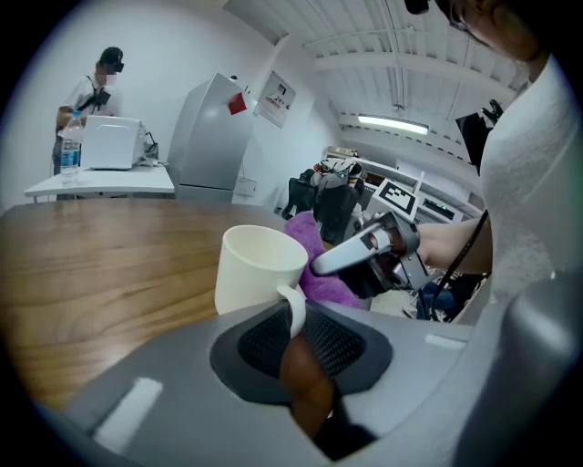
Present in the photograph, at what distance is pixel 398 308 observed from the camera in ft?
5.14

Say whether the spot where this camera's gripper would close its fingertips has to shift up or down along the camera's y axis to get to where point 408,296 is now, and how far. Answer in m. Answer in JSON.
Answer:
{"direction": "down", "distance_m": 1.114}

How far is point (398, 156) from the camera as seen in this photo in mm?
2667

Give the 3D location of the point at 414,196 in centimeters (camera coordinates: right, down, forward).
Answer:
(19.1, -5.8, 17.5)

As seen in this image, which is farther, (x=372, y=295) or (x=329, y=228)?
(x=329, y=228)

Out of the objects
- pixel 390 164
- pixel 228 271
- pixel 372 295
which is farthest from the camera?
pixel 390 164

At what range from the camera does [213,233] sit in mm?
289

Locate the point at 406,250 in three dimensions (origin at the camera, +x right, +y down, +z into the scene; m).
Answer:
(0.143, 0.023, 0.147)

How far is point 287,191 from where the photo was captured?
2.49 meters

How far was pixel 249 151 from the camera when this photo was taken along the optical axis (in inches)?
60.13

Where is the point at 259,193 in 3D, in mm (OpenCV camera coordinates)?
(-528, -582, 1982)

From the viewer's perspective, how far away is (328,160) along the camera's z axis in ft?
3.46

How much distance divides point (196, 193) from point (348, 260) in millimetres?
1224

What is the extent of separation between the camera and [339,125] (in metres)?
2.89

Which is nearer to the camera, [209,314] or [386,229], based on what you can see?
[209,314]

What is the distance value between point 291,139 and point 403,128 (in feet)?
6.44

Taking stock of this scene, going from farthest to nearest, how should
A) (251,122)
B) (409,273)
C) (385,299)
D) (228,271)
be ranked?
1. (385,299)
2. (251,122)
3. (409,273)
4. (228,271)

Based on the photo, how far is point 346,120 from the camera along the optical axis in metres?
2.75

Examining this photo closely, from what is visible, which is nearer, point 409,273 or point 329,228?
point 409,273

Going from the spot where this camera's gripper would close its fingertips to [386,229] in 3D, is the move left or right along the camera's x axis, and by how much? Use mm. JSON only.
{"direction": "right", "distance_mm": 119}

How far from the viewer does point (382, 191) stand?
0.18 m

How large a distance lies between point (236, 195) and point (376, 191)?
1801 mm

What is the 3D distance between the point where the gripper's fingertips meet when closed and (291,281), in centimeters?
1.7

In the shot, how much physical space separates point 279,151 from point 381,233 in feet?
6.97

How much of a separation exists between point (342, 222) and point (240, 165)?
1096mm

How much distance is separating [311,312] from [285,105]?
2.30 metres

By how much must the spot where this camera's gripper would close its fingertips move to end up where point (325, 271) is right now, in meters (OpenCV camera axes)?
(0.029, -0.007, 0.049)
